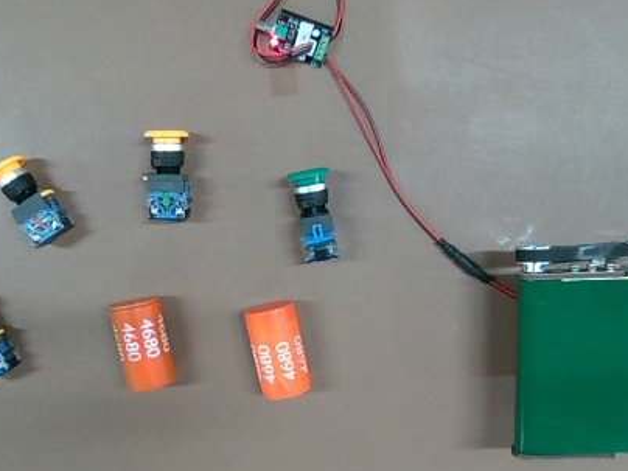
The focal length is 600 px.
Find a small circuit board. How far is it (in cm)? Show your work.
Pixel: (297, 34)
Opposite edges: (272, 27), (327, 48)
Size in pixels = √((327 - 272)² + (48 - 27)²) = 59 px
Physical size ≈ 5.1 cm
Distance = focal length · physical size / size in pixels = 600 · 5.1 / 59 = 51.9 cm
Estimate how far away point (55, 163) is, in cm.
55.2
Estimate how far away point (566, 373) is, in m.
0.493
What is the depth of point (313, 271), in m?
0.559
